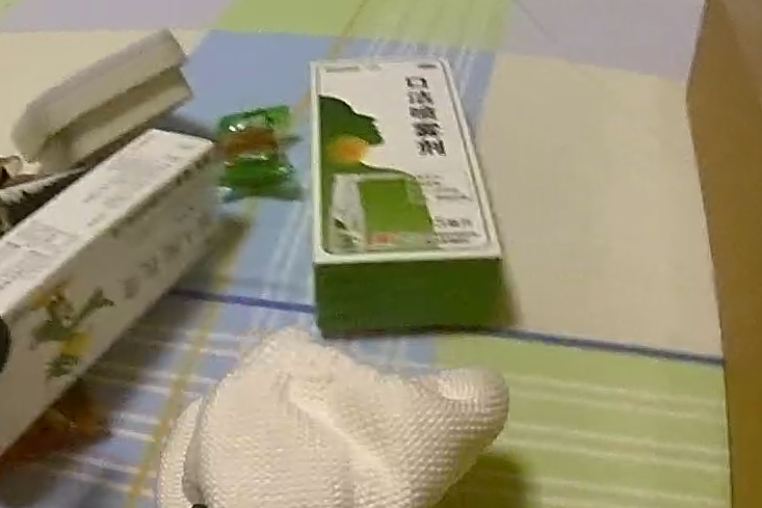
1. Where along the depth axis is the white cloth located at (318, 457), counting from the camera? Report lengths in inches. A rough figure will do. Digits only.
5
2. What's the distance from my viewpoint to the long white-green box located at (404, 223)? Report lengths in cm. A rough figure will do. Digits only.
23
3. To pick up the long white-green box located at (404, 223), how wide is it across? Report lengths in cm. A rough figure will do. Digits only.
6
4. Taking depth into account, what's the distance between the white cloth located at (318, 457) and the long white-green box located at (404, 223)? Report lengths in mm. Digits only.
118
